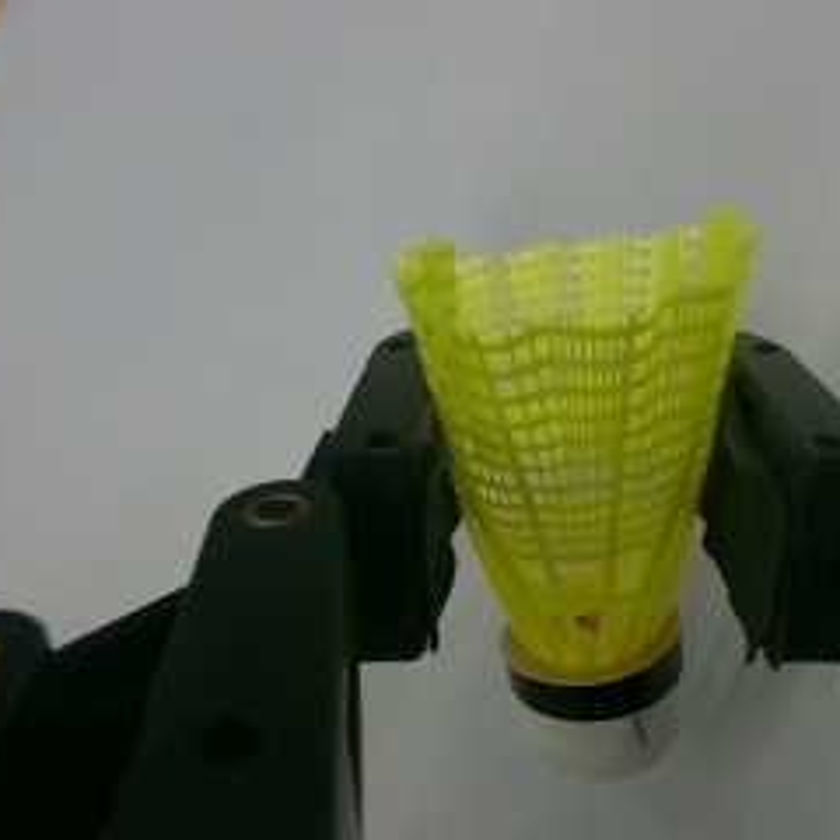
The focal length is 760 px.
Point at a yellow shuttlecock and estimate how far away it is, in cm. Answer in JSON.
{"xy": [600, 463], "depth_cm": 8.8}
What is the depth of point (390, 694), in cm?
16.3
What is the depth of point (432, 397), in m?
0.09
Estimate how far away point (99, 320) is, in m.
0.22
